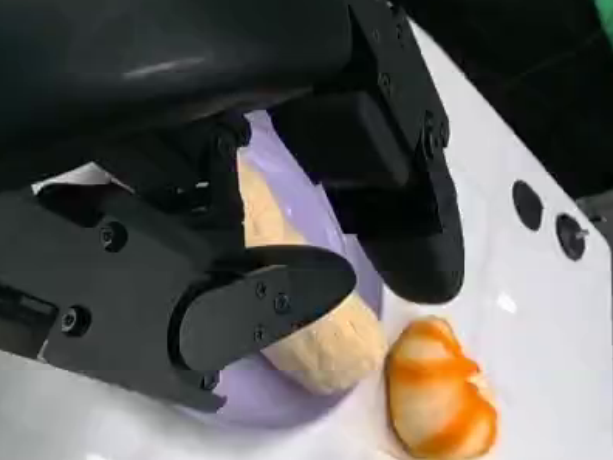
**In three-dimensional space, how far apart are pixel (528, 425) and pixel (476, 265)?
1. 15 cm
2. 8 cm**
1. 15 cm

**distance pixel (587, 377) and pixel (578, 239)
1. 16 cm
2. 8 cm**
1. 16 cm

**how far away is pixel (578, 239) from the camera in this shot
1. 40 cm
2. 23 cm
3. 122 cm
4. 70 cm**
4. 70 cm

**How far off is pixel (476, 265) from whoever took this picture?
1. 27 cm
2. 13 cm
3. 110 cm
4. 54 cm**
4. 54 cm

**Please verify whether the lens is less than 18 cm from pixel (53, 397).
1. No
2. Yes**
1. No

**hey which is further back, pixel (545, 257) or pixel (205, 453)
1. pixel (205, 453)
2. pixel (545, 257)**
2. pixel (545, 257)

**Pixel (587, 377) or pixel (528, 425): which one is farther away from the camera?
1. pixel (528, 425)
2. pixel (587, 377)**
2. pixel (587, 377)

